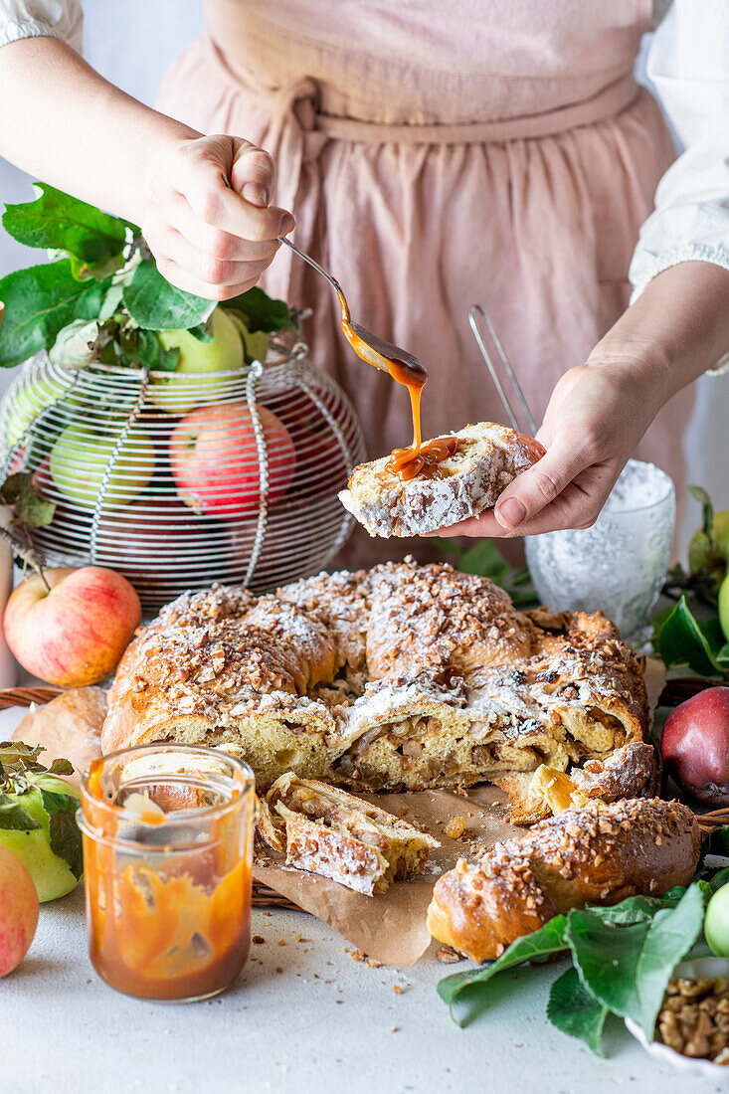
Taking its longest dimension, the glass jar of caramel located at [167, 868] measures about 5 inches.
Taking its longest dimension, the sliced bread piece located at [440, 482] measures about 5 inches.
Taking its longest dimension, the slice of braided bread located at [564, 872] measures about 6 inches.
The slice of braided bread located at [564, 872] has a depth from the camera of 33 inches.
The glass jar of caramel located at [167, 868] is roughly 3 inches across.
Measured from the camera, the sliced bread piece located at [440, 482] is 38 inches away.
